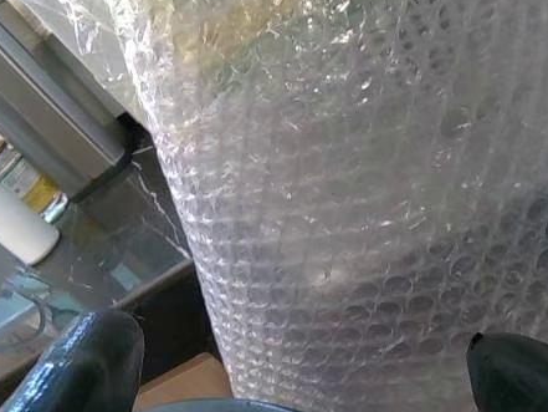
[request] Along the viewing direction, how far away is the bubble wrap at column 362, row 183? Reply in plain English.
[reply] It's roughly 0.139 m from the lens.
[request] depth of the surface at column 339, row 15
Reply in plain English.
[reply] About 0.128 m from the camera.
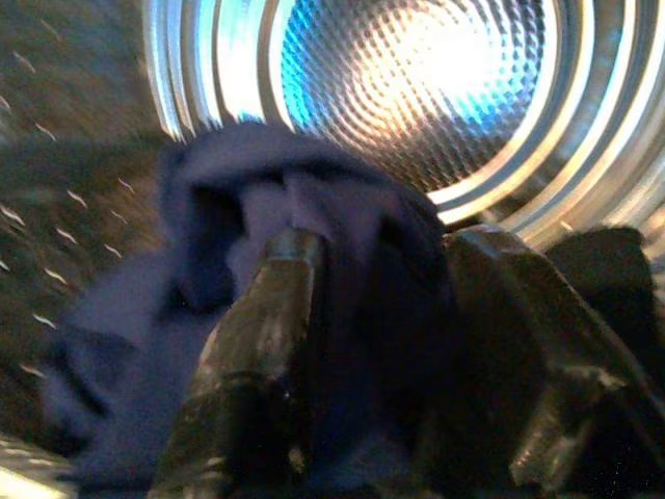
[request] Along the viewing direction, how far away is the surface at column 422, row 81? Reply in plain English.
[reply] It's roughly 0.488 m from the lens.
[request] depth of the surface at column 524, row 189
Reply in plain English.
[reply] About 0.475 m from the camera.
